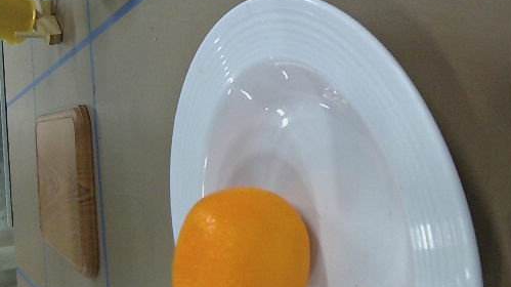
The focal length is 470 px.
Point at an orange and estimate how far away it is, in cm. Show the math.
Position in the image: (242, 251)
Endpoints: (174, 258), (309, 258)
Size in pixels = 309 − 174 = 135 px
True size ≈ 6.4 cm
Depth = focal length × true size / size in pixels = 470 × 6.4 / 135 = 22.3 cm
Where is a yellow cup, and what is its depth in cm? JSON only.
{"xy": [9, 13], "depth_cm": 67.3}
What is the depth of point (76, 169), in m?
0.591
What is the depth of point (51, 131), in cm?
69.7
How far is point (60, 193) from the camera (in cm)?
66.6
